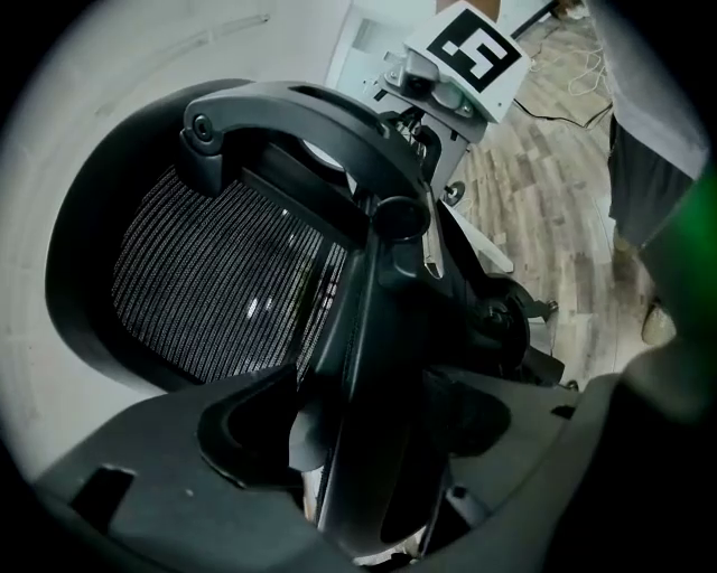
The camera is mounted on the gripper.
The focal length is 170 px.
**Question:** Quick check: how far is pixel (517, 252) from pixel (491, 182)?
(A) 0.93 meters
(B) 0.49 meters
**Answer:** A

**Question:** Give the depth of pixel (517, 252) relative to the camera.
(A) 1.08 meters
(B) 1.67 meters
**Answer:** A

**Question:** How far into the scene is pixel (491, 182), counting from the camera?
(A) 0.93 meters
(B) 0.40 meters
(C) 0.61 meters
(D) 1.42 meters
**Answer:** D

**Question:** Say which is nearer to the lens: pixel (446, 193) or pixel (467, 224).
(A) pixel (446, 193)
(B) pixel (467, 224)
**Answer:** B

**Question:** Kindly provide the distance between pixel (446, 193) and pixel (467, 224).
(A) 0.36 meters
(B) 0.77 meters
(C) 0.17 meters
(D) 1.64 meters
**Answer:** D

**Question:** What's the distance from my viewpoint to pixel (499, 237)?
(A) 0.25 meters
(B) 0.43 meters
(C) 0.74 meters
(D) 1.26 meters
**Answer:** D

